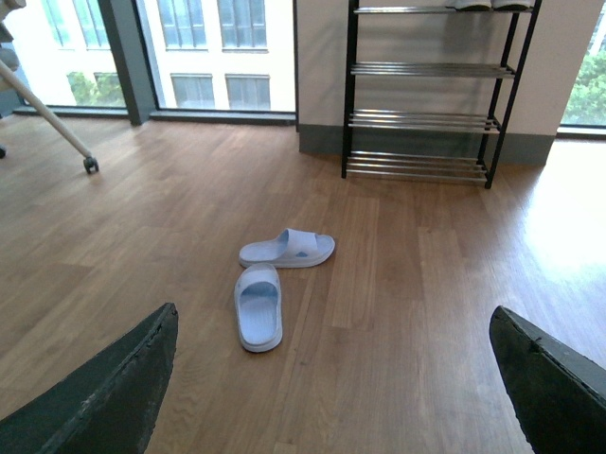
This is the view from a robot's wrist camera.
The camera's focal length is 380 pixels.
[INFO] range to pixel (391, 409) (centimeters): 61.3
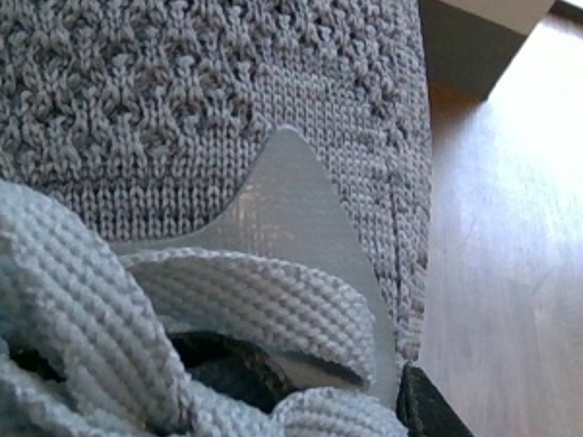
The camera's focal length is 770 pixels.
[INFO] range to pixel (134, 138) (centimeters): 8.3
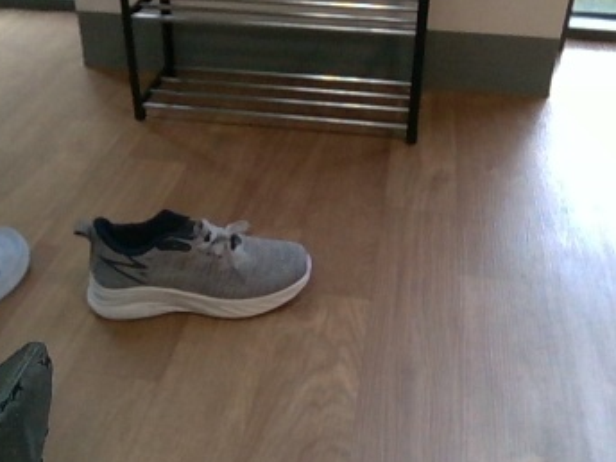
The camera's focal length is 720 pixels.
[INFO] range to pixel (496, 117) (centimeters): 129.9
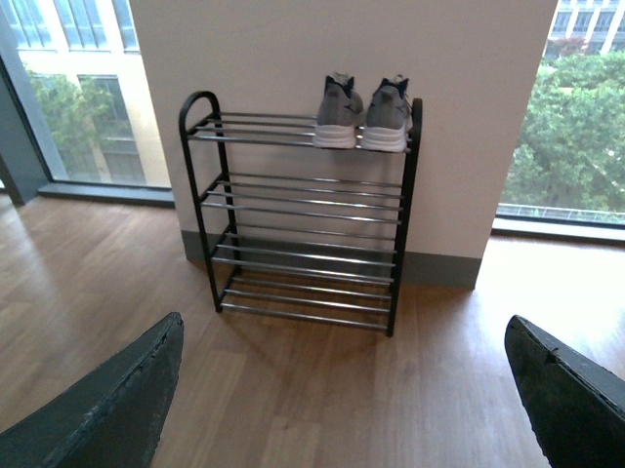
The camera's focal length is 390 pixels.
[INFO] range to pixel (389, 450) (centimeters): 76.2
